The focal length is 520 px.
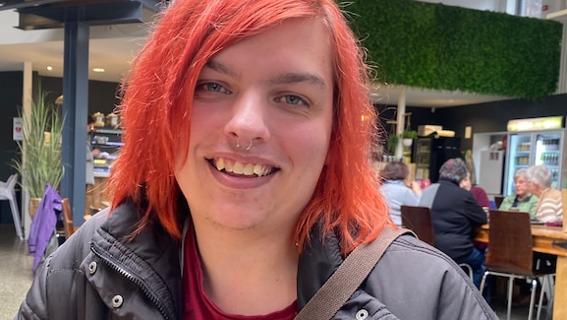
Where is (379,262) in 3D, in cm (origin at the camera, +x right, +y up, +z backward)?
(15, -16, -81)

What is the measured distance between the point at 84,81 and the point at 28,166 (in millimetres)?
1224

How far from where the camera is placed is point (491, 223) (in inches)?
173

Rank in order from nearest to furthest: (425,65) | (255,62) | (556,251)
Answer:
1. (255,62)
2. (556,251)
3. (425,65)

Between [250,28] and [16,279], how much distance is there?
5209 mm

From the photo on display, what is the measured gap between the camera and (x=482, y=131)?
1266 centimetres

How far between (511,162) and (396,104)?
315 cm

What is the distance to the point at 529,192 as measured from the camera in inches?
221

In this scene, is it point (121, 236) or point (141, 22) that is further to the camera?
point (141, 22)

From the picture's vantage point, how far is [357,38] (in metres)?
0.95

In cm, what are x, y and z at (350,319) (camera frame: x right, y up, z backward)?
(9, -23, -75)

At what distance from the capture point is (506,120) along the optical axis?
12.0m

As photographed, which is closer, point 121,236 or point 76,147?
point 121,236

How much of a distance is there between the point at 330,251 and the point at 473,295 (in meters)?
0.22

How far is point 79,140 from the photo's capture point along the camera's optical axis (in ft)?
20.5

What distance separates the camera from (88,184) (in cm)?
803

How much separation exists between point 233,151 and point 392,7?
9.72 m

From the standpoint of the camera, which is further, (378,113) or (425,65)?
(425,65)

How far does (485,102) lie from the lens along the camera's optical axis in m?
12.6

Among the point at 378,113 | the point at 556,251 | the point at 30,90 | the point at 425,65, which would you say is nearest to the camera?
the point at 378,113

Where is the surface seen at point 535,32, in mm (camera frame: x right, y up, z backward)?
(5084, 2590, -11198)

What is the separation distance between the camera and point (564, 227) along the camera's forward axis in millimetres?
4234

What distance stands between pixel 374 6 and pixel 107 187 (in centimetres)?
929
